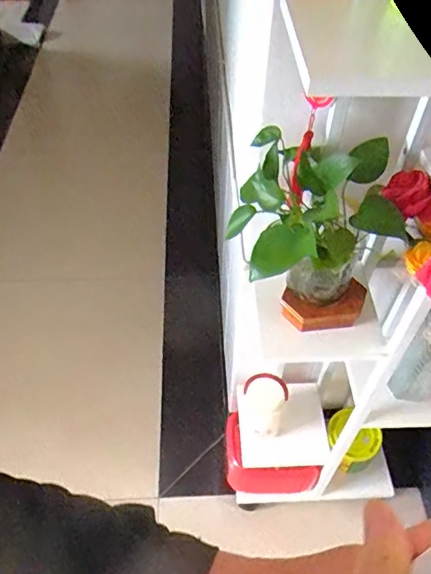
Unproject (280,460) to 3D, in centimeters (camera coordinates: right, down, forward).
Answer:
(15.0, 39.9, 114.8)

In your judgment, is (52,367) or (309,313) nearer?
(309,313)

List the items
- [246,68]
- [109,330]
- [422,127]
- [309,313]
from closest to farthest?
[422,127] → [309,313] → [246,68] → [109,330]

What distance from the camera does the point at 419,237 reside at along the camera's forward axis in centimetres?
74.1

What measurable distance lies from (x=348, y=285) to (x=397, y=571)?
56.1cm

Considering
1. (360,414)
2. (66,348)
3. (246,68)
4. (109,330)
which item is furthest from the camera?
(66,348)

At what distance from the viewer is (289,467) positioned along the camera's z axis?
1.162 meters

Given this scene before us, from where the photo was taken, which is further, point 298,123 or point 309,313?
point 309,313

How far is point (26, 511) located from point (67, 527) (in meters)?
0.029

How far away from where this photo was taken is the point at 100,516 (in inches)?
13.49

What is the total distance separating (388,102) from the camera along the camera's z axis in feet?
2.258

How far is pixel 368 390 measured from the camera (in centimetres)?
87.8

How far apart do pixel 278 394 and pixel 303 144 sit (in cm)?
59.3

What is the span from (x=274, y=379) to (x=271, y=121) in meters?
0.605

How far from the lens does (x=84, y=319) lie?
227.2 centimetres

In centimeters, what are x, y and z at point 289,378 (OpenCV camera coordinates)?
(18.0, 22.4, 122.0)

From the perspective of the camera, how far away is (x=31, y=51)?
2.431 metres

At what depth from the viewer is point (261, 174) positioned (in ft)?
2.277

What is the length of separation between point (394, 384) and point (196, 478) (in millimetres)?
727

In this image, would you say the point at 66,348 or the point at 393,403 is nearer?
the point at 393,403

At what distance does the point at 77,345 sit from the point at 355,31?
1.887 meters

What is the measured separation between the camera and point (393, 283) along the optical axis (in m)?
1.013

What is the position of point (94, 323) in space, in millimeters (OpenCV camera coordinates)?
(-532, 159, 2194)
